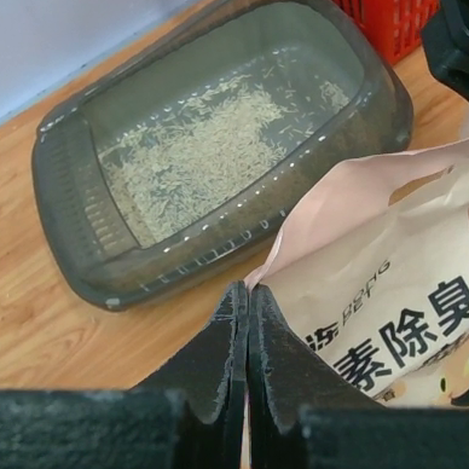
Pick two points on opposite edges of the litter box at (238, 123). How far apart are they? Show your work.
Physical span: about 33.6 cm
Edges: (50, 250), (364, 39)
Apparent span = sqrt((364 - 50)^2 + (250 - 39)^2) = 378 px
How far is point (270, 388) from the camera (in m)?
0.080
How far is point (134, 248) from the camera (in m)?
0.444
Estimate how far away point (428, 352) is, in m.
0.234
